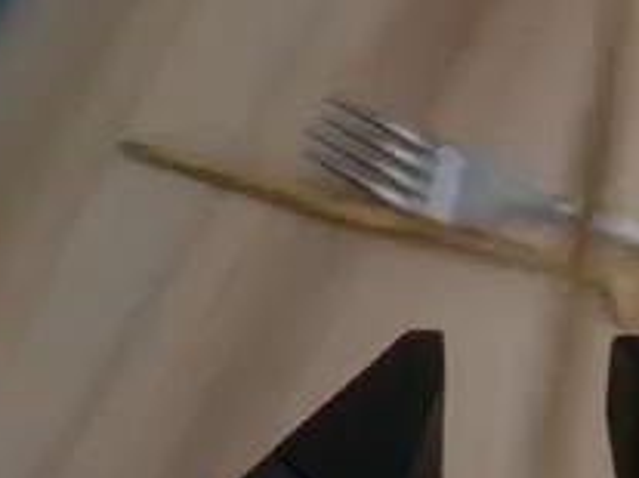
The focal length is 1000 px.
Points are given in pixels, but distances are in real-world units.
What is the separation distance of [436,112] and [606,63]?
6.0 cm

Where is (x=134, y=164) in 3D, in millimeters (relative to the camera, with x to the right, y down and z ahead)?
(-56, -23, 319)

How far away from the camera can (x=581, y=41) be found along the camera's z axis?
324 millimetres

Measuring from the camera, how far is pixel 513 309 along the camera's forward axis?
30.9 centimetres

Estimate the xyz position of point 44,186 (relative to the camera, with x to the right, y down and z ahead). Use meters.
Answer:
(-0.082, -0.016, 0.318)

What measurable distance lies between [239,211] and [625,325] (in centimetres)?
12.6

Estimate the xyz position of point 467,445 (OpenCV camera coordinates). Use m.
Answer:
(0.046, 0.063, 0.303)

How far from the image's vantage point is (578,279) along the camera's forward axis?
1.017 feet

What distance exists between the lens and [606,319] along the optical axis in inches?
12.14

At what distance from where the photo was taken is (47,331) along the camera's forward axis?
31.0 centimetres

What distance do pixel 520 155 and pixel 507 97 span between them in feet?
0.066

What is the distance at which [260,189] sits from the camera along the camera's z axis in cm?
31.4

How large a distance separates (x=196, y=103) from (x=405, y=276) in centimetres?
8.6

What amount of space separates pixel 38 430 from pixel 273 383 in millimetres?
69

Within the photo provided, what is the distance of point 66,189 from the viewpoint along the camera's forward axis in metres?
0.318

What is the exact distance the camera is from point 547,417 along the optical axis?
30.3cm

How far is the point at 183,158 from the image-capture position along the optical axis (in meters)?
0.317

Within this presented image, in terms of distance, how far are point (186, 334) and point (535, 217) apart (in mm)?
114
